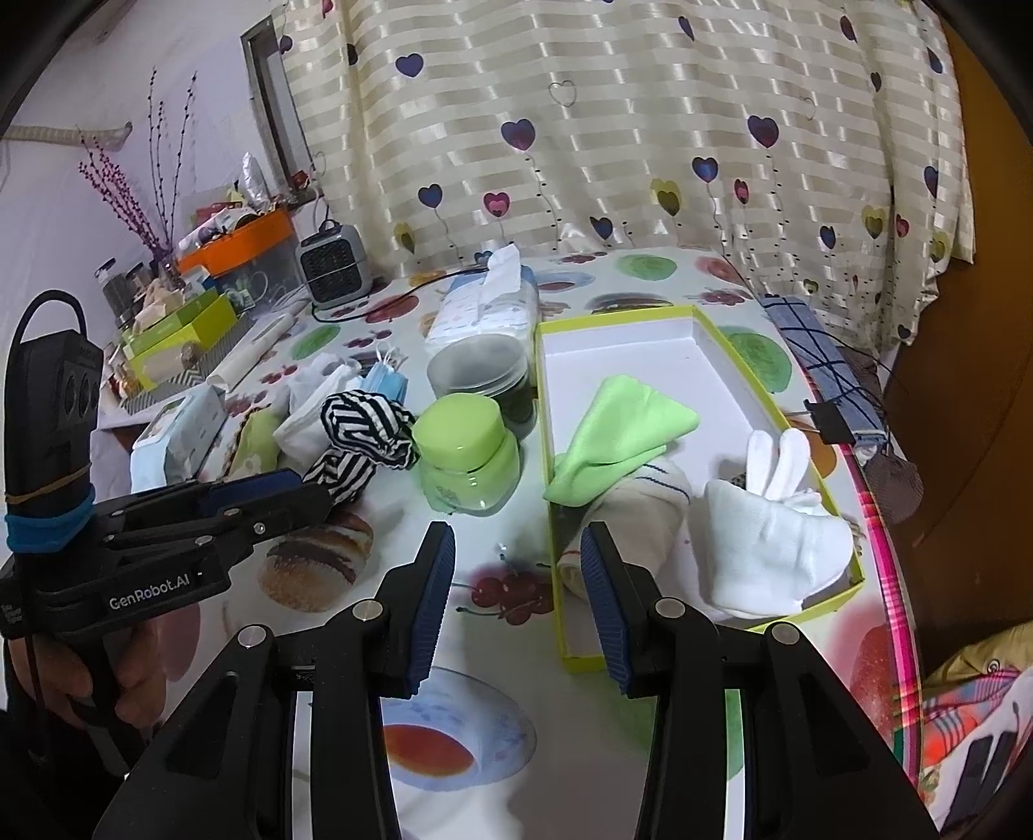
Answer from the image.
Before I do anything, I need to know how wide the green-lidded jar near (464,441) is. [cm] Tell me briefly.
6 cm, roughly.
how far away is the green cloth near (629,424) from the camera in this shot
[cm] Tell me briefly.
Close to 18 cm.
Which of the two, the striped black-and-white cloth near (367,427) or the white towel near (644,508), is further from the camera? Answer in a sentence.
I'd go with the striped black-and-white cloth.
